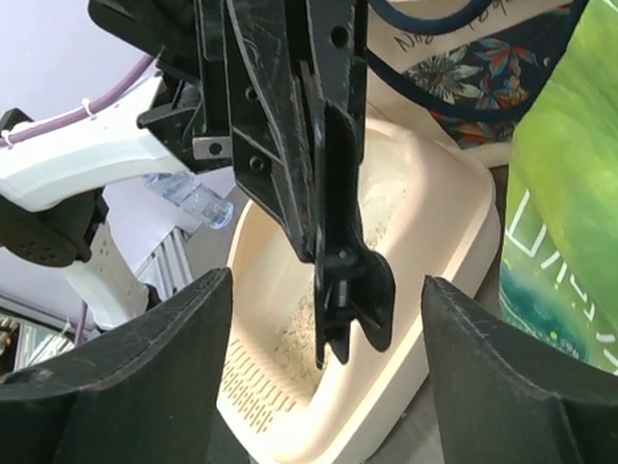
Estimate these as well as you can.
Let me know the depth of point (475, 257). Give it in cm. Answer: 46.6 cm
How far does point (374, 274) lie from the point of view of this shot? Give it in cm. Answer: 17.9 cm
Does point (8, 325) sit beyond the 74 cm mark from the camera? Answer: Yes
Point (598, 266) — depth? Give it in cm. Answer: 23.7 cm
